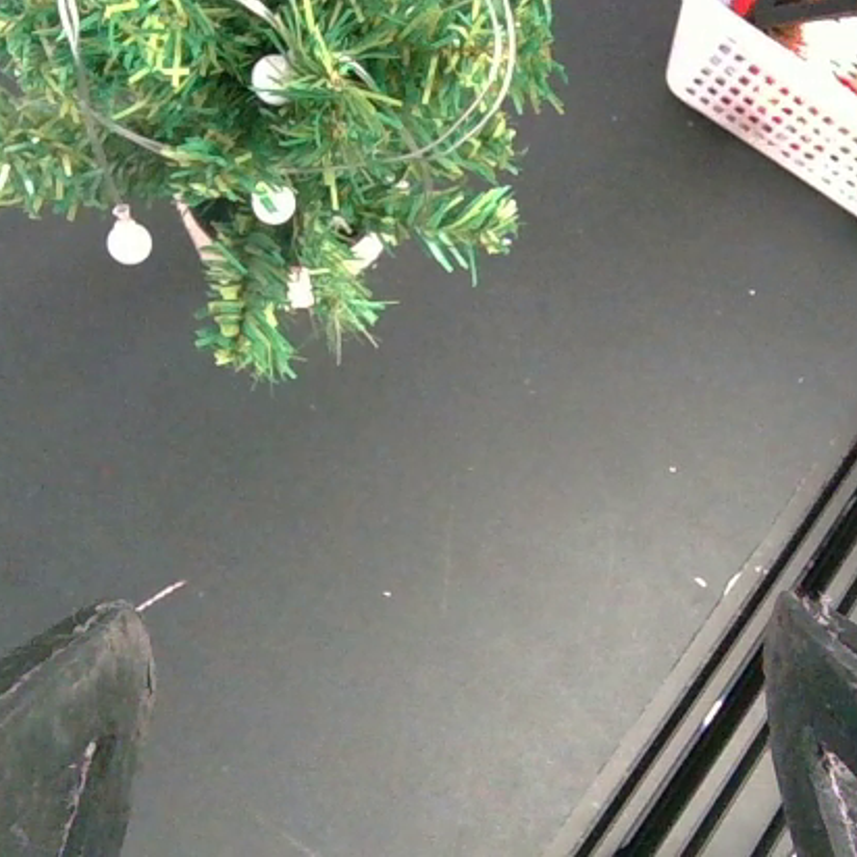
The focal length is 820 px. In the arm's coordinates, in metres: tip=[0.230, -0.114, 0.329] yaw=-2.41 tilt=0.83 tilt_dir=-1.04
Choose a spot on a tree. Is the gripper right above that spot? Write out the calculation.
Tree: at (240, 40)
Going straight down, the gripper lands at: (327, 669)
Error right in the image ≈ -0.051 m
Error up in the image ≈ 0.193 m
Image right, in the arm's axes = (cos(yaw), sin(yaw)) = (cos(-2.41), sin(-2.41)) = (-0.744, -0.668)
Image up, in the arm's axes = (-sin(yaw), cos(yaw)) = (0.668, -0.744)
Move = error right × image right + error up × image up = -0.051 × (-0.744, -0.668) + 0.193 × (0.668, -0.744) = (0.167, -0.110) m
New position = tip + move = (0.230, -0.114) + (0.167, -0.110) = (0.397, -0.224) m
Distance to move = √(0.167² + (-0.110)²) = 0.200 m
Lined up (within 0.02 m)? 0.200 ≥ 0.02, so no
